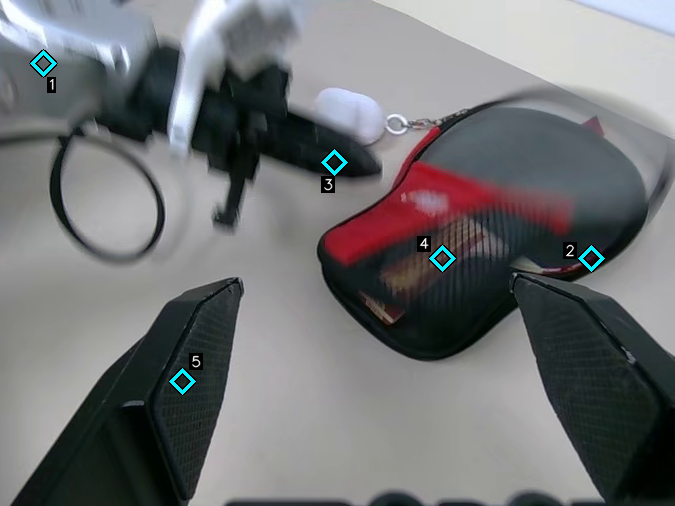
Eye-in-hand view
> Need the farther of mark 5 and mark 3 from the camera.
mark 3
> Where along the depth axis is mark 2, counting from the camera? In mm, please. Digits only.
276
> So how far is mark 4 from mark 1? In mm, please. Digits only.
239
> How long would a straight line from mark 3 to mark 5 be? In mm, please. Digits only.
195
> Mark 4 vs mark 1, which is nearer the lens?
mark 1
